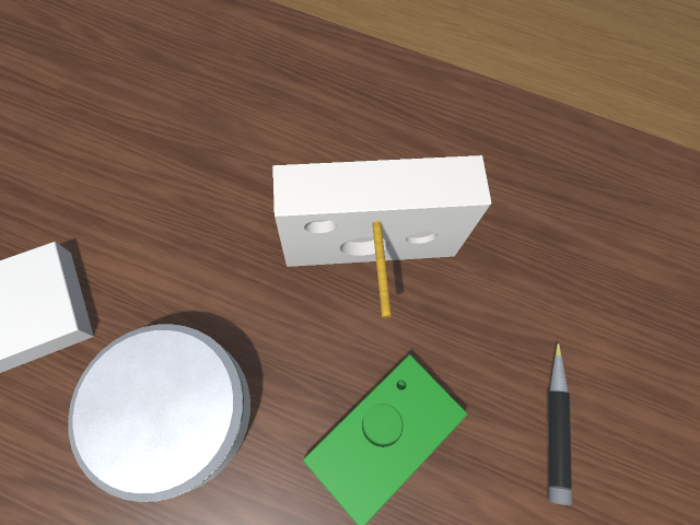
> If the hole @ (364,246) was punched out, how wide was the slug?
3 cm.
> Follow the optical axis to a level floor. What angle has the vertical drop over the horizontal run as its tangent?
70°.
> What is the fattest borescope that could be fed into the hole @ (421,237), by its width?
2 cm.
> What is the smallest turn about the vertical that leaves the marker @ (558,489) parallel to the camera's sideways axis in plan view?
83°.
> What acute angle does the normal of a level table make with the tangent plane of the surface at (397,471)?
90°.
